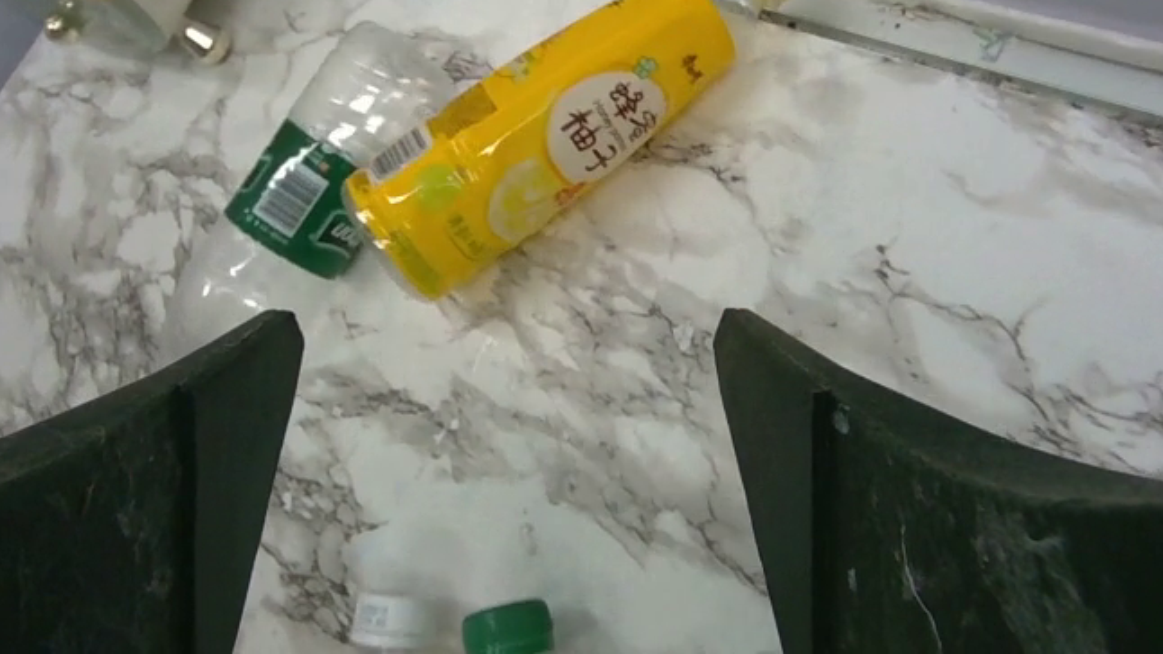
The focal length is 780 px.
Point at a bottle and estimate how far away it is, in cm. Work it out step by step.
Pixel: (492, 166)
Opposite edges: (545, 41), (627, 157)
Size in pixels = √((627 − 545)² + (157 − 41)²) = 142 px
Physical size ≈ 5.9 cm
Depth = focal length × physical size ÷ size in pixels = 780 × 5.9 ÷ 142 = 32.4 cm
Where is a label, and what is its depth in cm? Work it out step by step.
Pixel: (287, 211)
Opposite edges: (254, 167), (359, 237)
Size in pixels = √((359 − 254)² + (237 − 167)²) = 126 px
Physical size ≈ 5.9 cm
Depth = focal length × physical size ÷ size in pixels = 780 × 5.9 ÷ 126 = 36.5 cm
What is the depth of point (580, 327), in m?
0.342
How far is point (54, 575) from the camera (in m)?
0.072
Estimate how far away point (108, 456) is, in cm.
8.2
